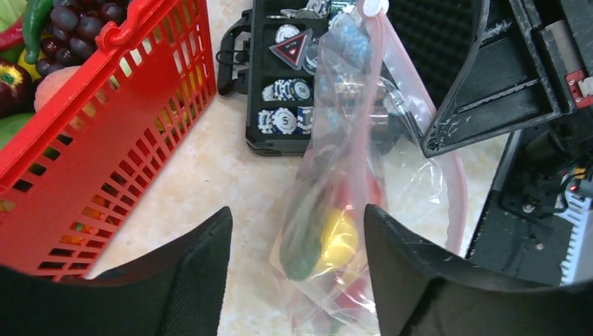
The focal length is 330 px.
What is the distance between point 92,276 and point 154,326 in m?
0.430

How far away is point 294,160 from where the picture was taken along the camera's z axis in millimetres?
479

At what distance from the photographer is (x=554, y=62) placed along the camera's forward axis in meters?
0.175

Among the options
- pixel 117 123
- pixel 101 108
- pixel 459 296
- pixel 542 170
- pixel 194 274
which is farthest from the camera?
pixel 542 170

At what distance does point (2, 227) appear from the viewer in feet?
0.823

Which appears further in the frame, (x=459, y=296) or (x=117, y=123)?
(x=117, y=123)

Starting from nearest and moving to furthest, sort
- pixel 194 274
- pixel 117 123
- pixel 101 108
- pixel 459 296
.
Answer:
pixel 459 296
pixel 194 274
pixel 101 108
pixel 117 123

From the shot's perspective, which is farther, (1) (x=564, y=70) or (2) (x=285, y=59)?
(2) (x=285, y=59)

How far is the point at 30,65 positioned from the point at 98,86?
133mm

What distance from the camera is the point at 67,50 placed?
0.317m

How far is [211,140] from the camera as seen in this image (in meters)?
0.489

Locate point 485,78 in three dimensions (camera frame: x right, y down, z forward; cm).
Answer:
(12.0, -5.7, 20.5)

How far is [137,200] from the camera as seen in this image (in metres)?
0.435

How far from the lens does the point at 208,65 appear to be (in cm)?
43.5

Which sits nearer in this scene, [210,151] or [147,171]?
[147,171]

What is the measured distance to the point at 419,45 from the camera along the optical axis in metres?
0.488

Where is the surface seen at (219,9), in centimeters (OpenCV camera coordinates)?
(-14.0, -28.8, 59.2)

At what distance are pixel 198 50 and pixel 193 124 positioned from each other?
4.84 inches

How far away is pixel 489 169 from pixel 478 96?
1.062 ft

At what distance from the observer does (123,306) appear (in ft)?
0.180

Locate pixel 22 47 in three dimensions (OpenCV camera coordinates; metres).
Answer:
(-0.279, -0.123, 0.333)

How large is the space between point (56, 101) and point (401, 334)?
0.890ft

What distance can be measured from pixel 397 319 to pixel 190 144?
17.30 inches
